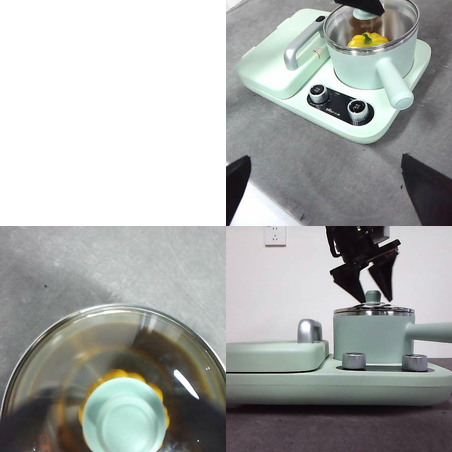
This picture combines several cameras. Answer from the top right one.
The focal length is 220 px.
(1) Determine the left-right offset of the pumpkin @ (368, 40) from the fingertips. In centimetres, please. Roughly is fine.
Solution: 7 cm right
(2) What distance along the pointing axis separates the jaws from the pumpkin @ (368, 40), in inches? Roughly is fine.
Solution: 12 in
